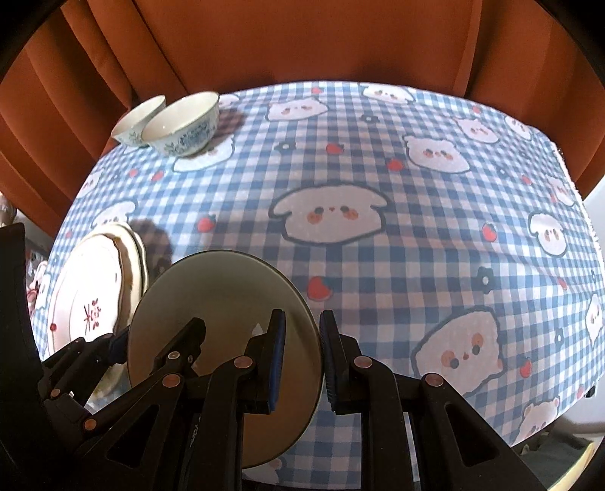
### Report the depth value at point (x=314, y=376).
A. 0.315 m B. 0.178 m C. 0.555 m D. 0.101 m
D. 0.101 m

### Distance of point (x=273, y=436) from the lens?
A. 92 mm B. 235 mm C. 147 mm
A. 92 mm

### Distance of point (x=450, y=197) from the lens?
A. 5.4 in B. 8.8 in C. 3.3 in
B. 8.8 in

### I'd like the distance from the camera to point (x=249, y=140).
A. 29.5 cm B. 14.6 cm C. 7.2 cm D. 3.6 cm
A. 29.5 cm

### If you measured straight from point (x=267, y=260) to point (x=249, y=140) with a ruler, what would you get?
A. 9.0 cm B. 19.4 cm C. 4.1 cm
B. 19.4 cm

